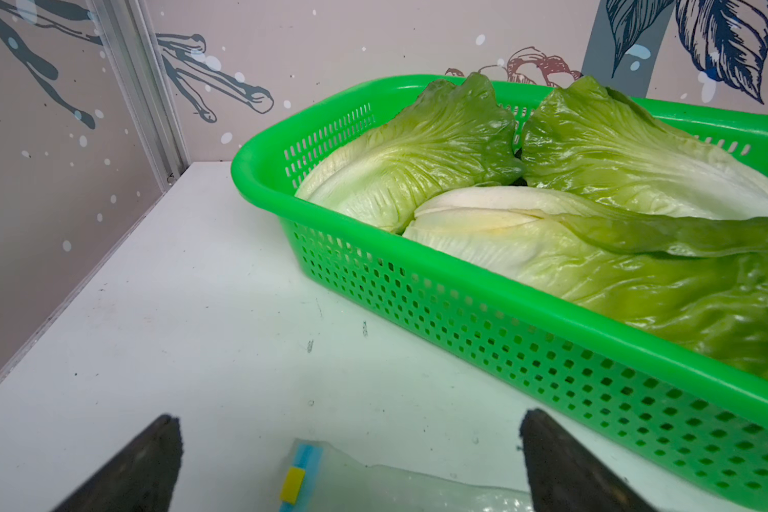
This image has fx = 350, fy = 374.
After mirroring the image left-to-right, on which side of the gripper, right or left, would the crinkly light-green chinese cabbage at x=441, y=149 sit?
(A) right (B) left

B

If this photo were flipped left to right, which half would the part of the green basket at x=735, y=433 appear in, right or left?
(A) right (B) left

B

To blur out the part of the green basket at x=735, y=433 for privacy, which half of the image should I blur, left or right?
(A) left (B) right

B

